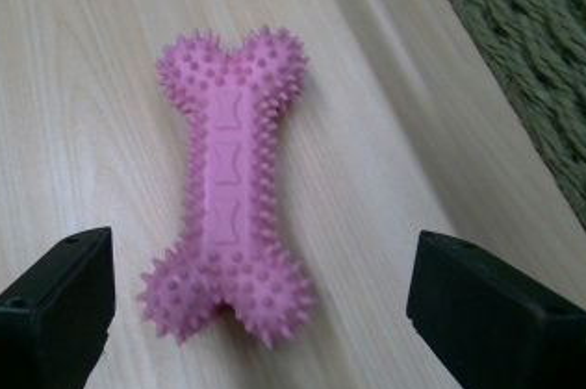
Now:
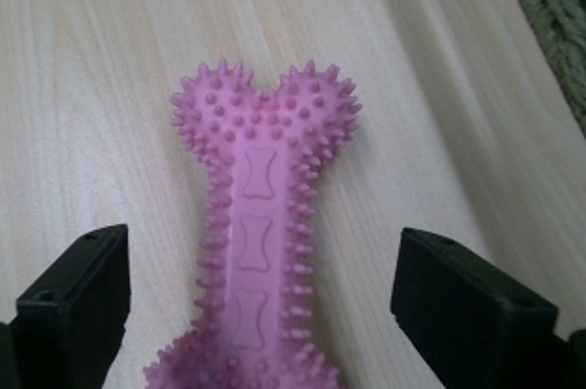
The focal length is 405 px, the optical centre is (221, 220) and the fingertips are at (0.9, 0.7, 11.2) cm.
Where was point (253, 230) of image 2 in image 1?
[225, 153]
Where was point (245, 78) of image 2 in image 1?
[214, 41]
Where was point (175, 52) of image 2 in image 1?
[158, 36]
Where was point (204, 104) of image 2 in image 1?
[182, 62]
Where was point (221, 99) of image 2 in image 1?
[195, 56]
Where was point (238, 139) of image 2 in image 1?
[210, 87]
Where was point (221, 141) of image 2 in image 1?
[196, 90]
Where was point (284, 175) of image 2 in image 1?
[248, 110]
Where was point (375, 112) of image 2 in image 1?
[325, 70]
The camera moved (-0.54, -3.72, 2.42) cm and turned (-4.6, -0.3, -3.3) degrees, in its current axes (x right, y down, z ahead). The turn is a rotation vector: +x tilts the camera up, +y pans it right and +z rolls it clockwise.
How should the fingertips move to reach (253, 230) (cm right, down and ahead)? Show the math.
Same point in image 1: (225, 153)
Lens distortion: small
With the camera's turn undone = (225, 153) rotated by (4.6, 0.3, 3.3) degrees = (232, 119)
Parallax in y = 119 - 230 = -111 px
Pixels from centre = 119 - 220 = -101 px
Depth = (focal length * move down - pixels from centre * move ahead) / parallax = (405 * (-3.72) - (-101) * 2.42) / (-111) = (-1506.6 - (-244.42)) / (-111) = -1262.18 / (-111) = 11.4 cm
Right of the camera = (x - centre x) * depth / focal length = (253 - 221) * 11.4 / 405 = 0.9 cm
Down from the camera = (y - centre y) * depth / focal length = (230 - 220) * 11.4 / 405 = 0.3 cm
From the fingertips = (right, down, depth) - fingertips = (0.9, 0.3, 11.4) - (0.9, 0.7, 11.2) = (0.0, -0.4, 0.2) cm
Between the fingers? yes
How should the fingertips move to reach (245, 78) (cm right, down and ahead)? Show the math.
Same point in image 1: (214, 41)
Lens distortion: small
With the camera's turn undone = (214, 41) rotated by (4.6, 0.3, 3.3) degrees = (228, 1)
Parallax in y = 1 - 78 = -77 px
Pixels from centre = 1 - 220 = -219 px
Depth = (focal length * move down - pixels from centre * move ahead) / parallax = (405 * (-3.72) - (-219) * 2.42) / (-77) = (-1506.6 - (-529.98)) / (-77) = -976.62 / (-77) = 12.7 cm
Right of the camera = (x - centre x) * depth / focal length = (245 - 221) * 12.7 / 405 = 0.8 cm
Down from the camera = (y - centre y) * depth / focal length = (78 - 220) * 12.7 / 405 = -4.5 cm
From the fingertips = (right, down, depth) - fingertips = (0.8, -4.5, 12.7) - (0.9, 0.7, 11.2) = (-0.1, -5.2, 1.5) cm
Between the fingers? no
